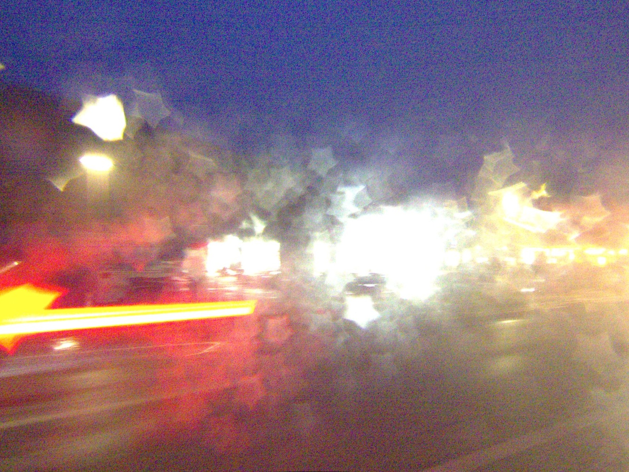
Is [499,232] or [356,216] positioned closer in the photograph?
[356,216]

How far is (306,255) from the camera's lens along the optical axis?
57.6 m

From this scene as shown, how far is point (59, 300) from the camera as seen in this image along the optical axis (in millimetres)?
2878

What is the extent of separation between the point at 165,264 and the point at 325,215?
102 ft

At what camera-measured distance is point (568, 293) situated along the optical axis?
991cm

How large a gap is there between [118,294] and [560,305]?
380 inches

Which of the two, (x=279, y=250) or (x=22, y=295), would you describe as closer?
(x=22, y=295)

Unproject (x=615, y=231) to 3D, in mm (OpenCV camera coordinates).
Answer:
(46952, -611, 60314)

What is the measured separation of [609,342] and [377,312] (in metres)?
3.53

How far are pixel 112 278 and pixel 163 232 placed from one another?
487 millimetres

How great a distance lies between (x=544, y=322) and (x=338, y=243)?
25.5m

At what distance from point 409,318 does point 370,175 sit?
3151mm

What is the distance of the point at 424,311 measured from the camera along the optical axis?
7445 millimetres

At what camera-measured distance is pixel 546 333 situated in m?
6.25

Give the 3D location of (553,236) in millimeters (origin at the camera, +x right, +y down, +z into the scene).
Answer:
(30325, 51, 48990)

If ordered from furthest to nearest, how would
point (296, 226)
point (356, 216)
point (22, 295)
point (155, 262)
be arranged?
point (296, 226), point (356, 216), point (155, 262), point (22, 295)

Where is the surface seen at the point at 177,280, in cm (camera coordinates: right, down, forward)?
(-97, 30, 273)

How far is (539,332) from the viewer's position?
20.8 feet

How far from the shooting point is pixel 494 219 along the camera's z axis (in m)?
44.1

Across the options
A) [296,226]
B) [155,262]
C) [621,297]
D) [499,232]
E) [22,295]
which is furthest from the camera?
[296,226]

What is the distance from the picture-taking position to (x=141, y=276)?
2.61 metres

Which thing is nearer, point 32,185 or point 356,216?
point 32,185

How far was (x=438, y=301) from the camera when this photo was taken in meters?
7.97
